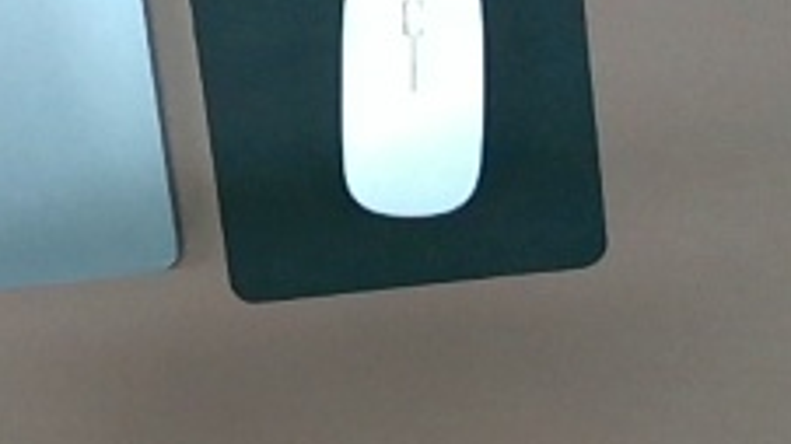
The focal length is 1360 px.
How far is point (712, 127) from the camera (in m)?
0.571
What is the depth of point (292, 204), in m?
0.589
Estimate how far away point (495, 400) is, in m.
0.598
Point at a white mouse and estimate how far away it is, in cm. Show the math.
Location: (411, 103)
Edges: (341, 82), (481, 82)
Size in pixels = 481 - 341 = 140 px
Physical size ≈ 5.9 cm
Distance from the camera = focal length · physical size / size in pixels = 1360 · 5.9 / 140 = 57.3 cm
